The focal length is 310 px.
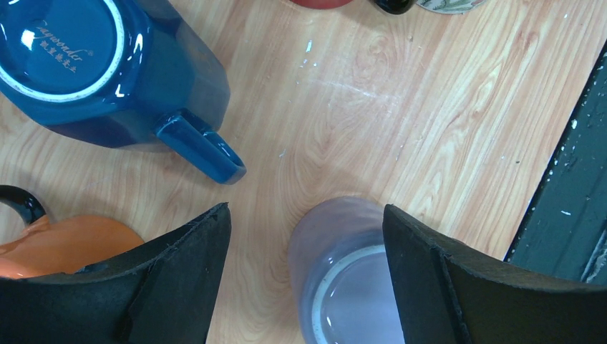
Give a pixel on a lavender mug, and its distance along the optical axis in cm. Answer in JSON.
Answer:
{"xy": [343, 279], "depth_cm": 14.9}

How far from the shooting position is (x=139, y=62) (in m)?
0.11

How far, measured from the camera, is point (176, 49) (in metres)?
0.13

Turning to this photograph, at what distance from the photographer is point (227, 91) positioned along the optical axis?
0.22 meters

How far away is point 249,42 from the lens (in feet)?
0.72

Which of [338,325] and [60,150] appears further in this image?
[60,150]

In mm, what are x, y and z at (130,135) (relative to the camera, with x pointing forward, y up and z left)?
(132, 17, 76)

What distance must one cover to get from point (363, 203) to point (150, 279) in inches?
6.54

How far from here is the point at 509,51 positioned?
236mm

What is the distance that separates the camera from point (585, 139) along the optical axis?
24.6 cm

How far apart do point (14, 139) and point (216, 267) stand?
0.20 m

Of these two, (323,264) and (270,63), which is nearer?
(323,264)

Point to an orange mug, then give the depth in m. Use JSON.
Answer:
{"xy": [64, 244], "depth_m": 0.170}

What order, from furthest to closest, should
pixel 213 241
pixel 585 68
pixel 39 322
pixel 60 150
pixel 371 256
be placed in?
1. pixel 585 68
2. pixel 60 150
3. pixel 371 256
4. pixel 213 241
5. pixel 39 322

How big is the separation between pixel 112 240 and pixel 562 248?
33.9cm

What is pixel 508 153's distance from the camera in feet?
0.80

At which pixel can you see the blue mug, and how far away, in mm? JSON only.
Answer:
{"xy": [86, 64], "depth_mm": 108}

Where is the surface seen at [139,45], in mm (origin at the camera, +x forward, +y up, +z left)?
(113, 47, 62)

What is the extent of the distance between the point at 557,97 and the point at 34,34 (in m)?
0.32

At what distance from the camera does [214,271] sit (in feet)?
0.40
